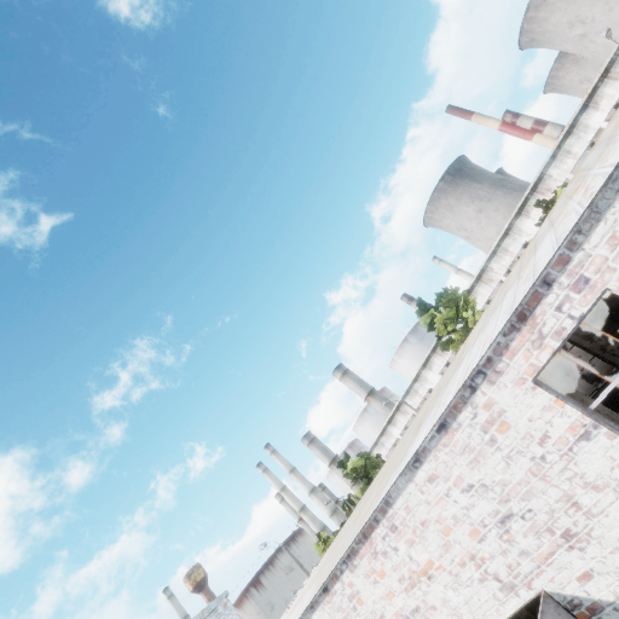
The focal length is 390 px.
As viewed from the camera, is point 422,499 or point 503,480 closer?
point 503,480

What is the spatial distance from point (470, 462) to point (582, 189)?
507 cm

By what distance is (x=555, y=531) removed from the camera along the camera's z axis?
21.4 ft

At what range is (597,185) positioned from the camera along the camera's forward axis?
5327 mm

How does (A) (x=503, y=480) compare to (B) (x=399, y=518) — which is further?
(B) (x=399, y=518)

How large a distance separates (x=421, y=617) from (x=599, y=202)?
8.59 metres

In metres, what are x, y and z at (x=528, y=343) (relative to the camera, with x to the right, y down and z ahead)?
(3.33, 0.51, 6.13)

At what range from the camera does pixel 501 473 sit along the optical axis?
6.83 m

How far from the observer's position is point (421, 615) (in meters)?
8.47

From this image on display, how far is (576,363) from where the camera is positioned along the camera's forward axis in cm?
2313

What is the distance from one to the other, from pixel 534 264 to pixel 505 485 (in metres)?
3.78

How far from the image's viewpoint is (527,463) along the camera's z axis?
6545 mm

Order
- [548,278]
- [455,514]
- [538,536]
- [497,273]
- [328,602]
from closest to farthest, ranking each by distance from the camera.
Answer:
[548,278] < [538,536] < [455,514] < [328,602] < [497,273]

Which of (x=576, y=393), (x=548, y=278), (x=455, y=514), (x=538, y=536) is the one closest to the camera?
(x=548, y=278)

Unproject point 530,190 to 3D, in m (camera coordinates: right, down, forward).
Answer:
(19.04, -10.43, 34.37)

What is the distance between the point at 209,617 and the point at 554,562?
122 feet

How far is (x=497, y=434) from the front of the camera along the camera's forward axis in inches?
264

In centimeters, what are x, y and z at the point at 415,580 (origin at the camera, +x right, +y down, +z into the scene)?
(216, 559, 836)

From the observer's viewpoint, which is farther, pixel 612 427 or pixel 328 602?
pixel 328 602

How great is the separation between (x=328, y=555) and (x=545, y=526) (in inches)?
419

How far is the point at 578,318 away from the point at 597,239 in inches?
43.5

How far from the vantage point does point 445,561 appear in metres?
7.84

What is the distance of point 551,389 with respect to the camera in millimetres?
6209
